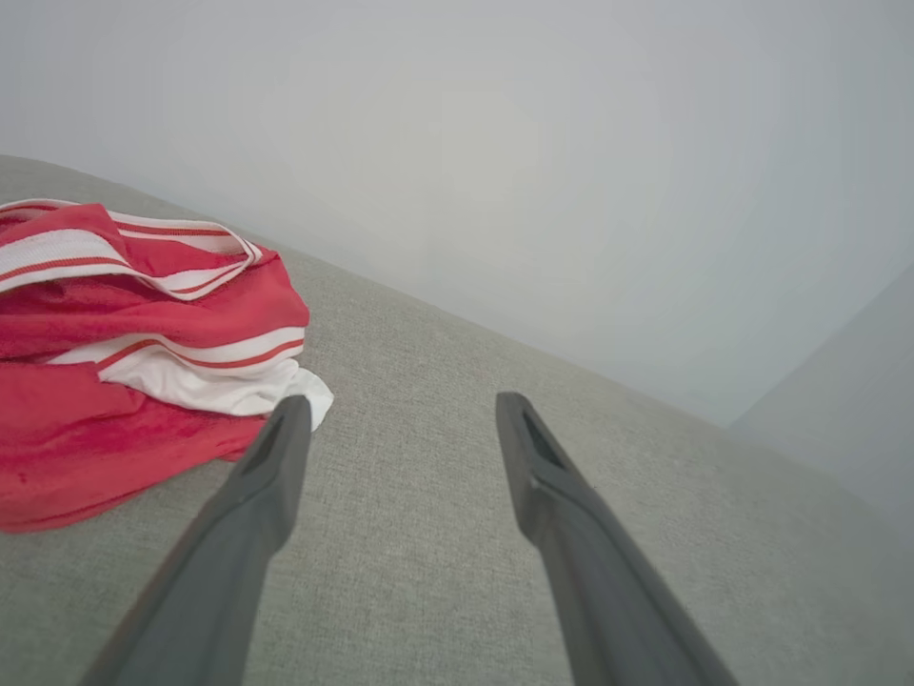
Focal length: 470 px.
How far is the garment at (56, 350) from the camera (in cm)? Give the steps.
Actual size: about 13.6 cm
Opposite edges: (27, 529), (80, 204)
Size in pixels = sqrt((80 - 27)^2 + (529 - 204)^2) = 329 px
Depth = focal length * actual size / size in pixels = 470 * 13.6 / 329 = 19.4 cm
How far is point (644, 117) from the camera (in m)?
0.500
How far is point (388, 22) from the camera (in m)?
0.445
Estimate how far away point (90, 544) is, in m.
0.176
